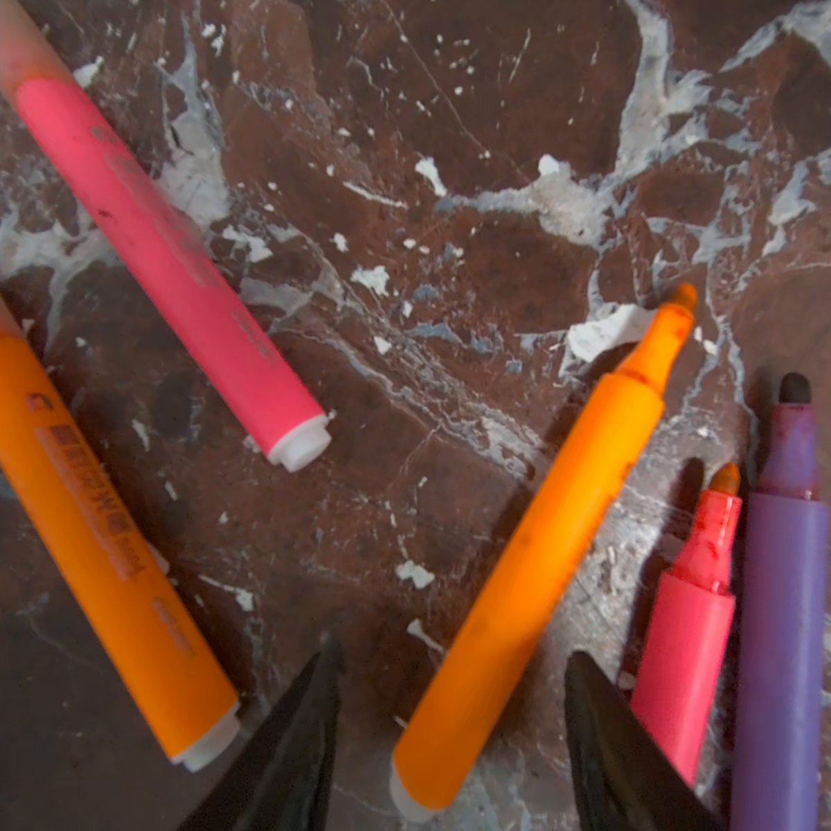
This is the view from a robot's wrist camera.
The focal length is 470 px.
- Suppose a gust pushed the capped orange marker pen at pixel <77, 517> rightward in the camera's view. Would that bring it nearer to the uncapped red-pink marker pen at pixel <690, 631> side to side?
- yes
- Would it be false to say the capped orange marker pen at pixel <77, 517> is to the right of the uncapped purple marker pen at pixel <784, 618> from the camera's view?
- yes
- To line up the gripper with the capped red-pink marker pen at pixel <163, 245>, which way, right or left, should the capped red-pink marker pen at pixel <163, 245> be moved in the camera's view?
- right
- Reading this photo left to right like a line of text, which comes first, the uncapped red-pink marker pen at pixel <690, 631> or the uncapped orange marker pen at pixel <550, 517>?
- the uncapped orange marker pen
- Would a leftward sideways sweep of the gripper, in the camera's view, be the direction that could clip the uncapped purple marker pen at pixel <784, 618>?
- no
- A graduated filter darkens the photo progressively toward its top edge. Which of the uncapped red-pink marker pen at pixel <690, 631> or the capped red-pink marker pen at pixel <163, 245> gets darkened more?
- the capped red-pink marker pen
